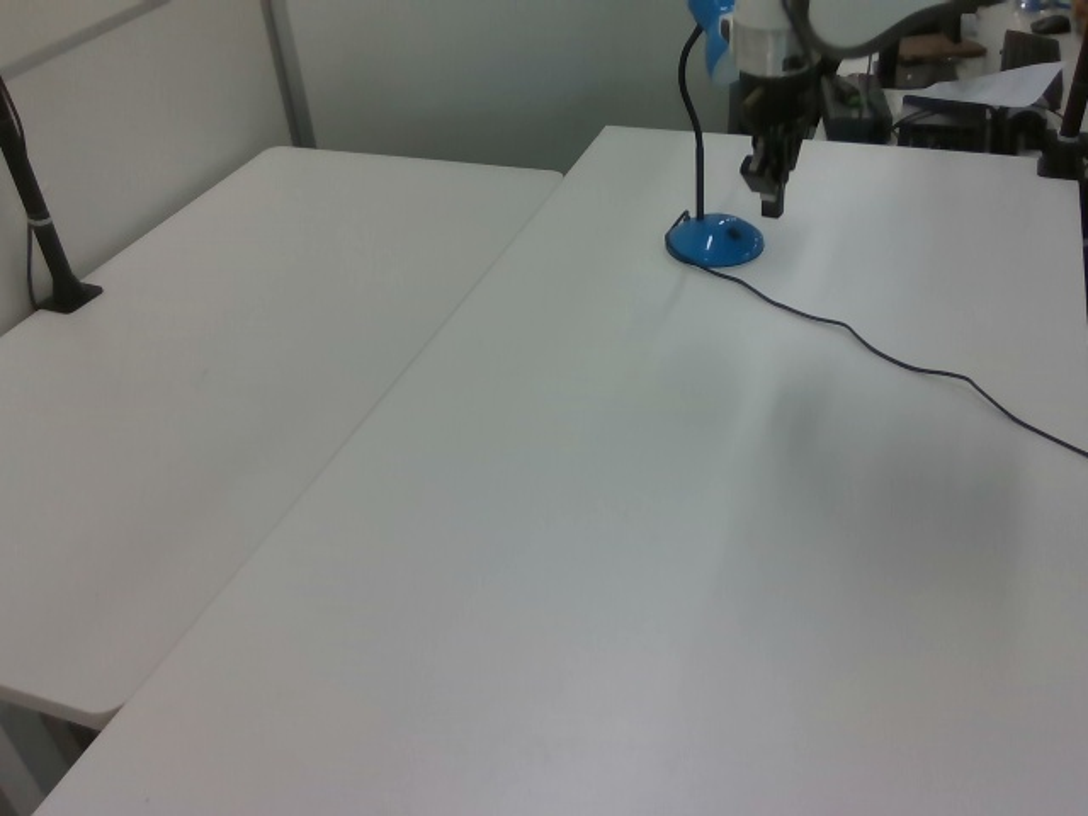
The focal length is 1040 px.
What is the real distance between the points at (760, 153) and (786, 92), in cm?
6.7
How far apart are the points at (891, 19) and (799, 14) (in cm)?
8.0
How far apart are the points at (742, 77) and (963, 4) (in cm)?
25.5
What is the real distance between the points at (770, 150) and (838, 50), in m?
0.18
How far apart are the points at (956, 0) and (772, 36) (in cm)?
19.0
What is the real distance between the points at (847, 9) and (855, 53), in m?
0.05
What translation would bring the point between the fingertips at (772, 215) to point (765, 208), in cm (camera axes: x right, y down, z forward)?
-1.1, -0.4, -1.7
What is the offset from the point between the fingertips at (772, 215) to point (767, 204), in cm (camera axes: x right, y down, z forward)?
-1.0, -0.7, -2.1
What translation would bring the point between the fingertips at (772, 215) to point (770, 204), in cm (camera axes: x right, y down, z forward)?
-0.7, -0.7, -2.4
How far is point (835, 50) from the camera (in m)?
0.90
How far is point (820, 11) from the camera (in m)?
0.87
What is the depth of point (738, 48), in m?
1.03
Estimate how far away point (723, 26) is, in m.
1.08
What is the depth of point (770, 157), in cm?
108.7
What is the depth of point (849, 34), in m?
0.88
